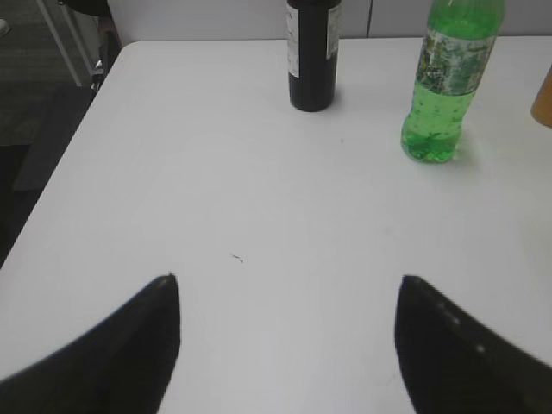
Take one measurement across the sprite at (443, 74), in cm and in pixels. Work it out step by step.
Physical size: about 5.6 cm
Edge pixels: (417, 66), (478, 86)
Size in the image = sqrt((478 - 417)^2 + (86 - 66)^2) = 64 px
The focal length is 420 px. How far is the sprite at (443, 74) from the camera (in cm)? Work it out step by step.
Distance from the camera = focal length * physical size / size in the image = 420 * 5.6 / 64 = 36.8 cm
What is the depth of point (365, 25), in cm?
63.8
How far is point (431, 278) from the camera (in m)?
0.366
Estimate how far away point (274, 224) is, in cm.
40.4
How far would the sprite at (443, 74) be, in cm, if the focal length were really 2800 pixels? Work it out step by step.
Distance from the camera = focal length * physical size / size in the image = 2800 * 5.6 / 64 = 245.0 cm
